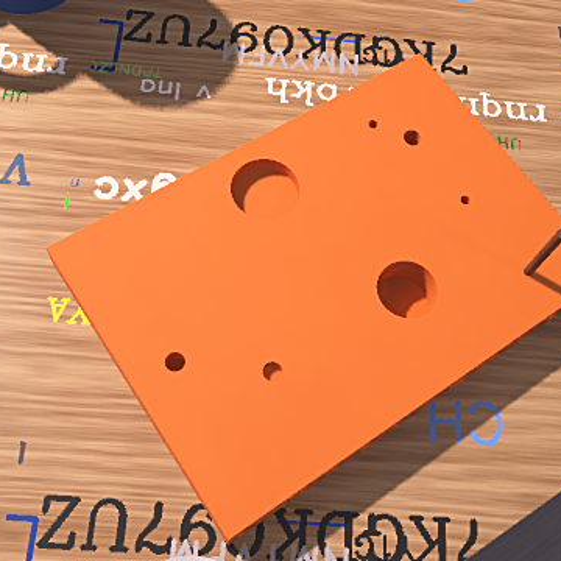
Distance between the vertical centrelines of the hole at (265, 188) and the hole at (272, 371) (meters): 0.088
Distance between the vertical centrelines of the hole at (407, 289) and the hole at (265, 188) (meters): 0.080
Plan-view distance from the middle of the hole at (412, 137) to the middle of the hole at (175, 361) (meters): 0.159
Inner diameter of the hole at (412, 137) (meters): 0.009
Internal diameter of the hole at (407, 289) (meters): 0.028
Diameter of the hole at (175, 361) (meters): 0.009
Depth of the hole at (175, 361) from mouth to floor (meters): 0.009
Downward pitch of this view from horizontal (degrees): 66
